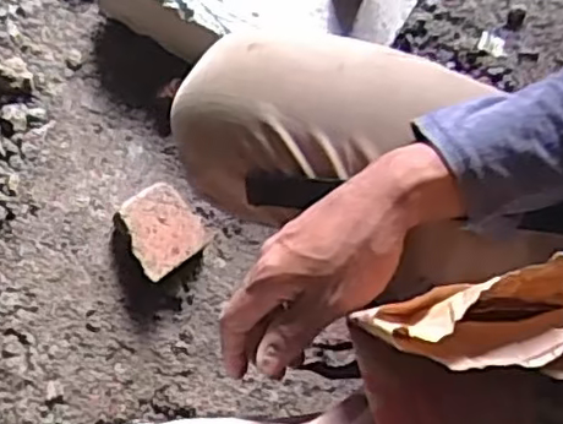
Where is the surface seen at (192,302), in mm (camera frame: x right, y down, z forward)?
(-100, 100, 829)

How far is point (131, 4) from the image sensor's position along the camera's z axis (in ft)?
2.852

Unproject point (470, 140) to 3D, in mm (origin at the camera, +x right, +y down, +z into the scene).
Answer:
(110, -42, 478)

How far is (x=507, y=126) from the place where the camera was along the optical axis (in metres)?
0.480

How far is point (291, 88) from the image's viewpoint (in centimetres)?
52.9

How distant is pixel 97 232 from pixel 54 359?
149 mm

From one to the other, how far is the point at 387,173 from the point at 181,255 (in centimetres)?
37.8

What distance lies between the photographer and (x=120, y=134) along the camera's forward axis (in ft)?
2.900

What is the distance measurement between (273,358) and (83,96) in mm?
520

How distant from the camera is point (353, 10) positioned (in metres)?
0.866

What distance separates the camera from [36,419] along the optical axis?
74.5cm

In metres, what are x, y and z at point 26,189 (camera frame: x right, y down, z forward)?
(-0.291, -0.026, 0.826)

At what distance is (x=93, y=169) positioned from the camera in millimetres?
857

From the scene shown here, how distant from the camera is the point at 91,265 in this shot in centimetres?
81.5

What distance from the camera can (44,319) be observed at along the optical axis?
2.574 ft

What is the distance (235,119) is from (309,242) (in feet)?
0.376

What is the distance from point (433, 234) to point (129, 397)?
427mm

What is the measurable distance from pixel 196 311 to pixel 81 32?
38.5cm
